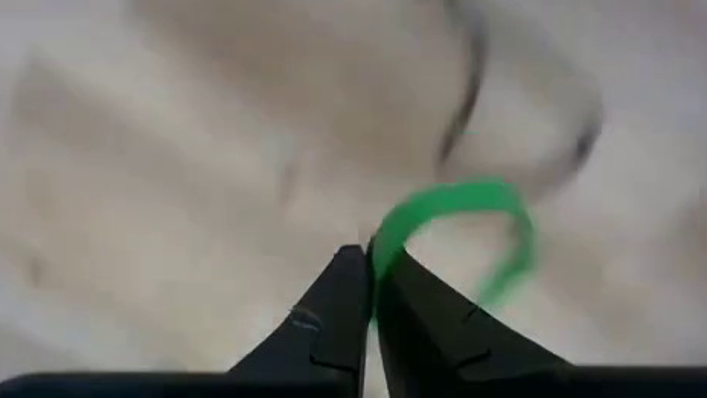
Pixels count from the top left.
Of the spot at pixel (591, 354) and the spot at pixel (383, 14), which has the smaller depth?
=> spot at pixel (383, 14)
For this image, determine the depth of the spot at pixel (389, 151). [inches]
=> 6.5
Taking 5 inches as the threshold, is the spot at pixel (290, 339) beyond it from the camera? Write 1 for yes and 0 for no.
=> 0
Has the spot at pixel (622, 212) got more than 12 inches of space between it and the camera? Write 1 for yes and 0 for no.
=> 0
